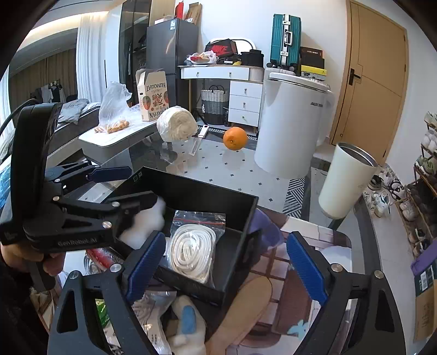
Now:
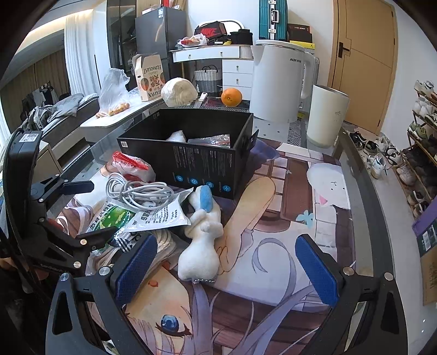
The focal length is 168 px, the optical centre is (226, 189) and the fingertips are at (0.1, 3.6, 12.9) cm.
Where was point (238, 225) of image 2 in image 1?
[224, 340]
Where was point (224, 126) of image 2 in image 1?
[221, 203]
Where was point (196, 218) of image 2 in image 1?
[177, 343]
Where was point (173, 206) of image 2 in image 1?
[153, 328]
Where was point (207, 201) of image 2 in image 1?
[189, 325]
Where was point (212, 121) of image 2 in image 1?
[206, 193]
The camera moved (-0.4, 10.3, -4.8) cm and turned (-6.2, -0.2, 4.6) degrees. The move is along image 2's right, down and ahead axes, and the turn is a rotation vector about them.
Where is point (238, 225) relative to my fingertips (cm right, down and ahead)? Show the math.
Same point in image 1: (224, 340)
Lens distortion: too large to triangulate
Depth: about 18.8 cm
Right of the camera = (x - centre x) * depth / focal length = (238 - 226) * 18.8 / 168 = 1.3 cm
Down from the camera = (y - centre y) * depth / focal length = (225 - 189) * 18.8 / 168 = 4.0 cm
From the fingertips = (right, down, depth) - fingertips = (1.3, 4.0, 18.8) - (0.1, 3.6, 12.9) = (1.2, 0.4, 5.9) cm
If I closed now, would that point be between the fingertips? no
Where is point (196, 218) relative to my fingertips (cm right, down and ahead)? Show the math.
Same point in image 1: (177, 343)
Lens distortion: too large to triangulate
Depth: about 16.3 cm
Right of the camera = (x - centre x) * depth / focal length = (196 - 226) * 16.3 / 168 = -2.9 cm
Down from the camera = (y - centre y) * depth / focal length = (218 - 189) * 16.3 / 168 = 2.8 cm
From the fingertips = (right, down, depth) - fingertips = (-2.9, 2.8, 16.3) - (0.1, 3.6, 12.9) = (-3.0, -0.8, 3.4) cm
If I closed now, would that point be between the fingertips? no
